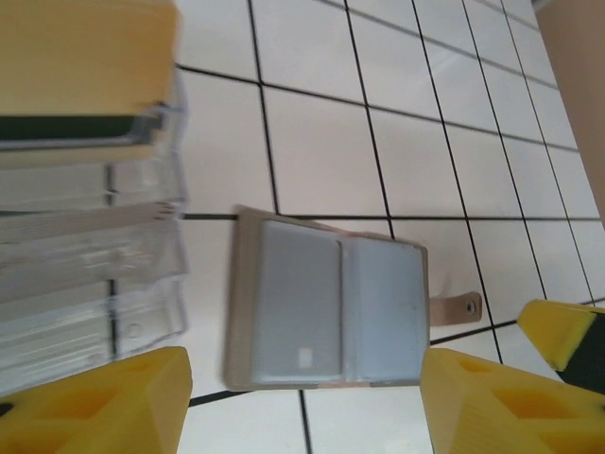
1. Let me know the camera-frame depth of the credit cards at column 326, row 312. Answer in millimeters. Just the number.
233
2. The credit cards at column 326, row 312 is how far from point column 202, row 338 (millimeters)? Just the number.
76
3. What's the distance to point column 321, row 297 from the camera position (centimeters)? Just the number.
23.4
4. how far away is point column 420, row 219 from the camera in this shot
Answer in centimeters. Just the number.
31.5
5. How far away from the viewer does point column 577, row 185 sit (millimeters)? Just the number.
488
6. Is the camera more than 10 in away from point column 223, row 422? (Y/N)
N
